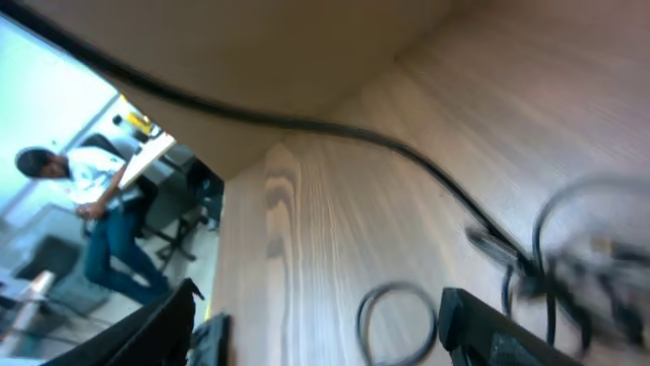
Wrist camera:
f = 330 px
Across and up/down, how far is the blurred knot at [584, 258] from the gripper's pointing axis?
9.4 in to the right, 4.6 in down
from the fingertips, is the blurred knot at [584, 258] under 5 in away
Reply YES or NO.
NO
